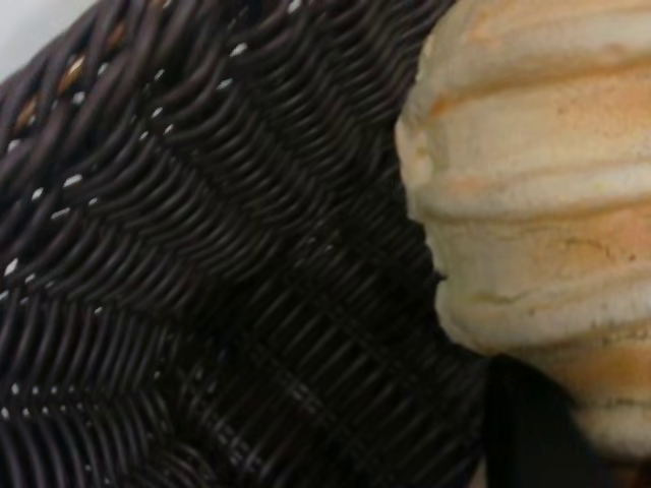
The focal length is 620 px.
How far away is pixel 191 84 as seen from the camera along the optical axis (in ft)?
0.700

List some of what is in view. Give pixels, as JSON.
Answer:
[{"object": "bread", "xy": [529, 173]}]

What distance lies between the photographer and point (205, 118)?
0.215 metres

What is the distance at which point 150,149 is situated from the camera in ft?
0.688
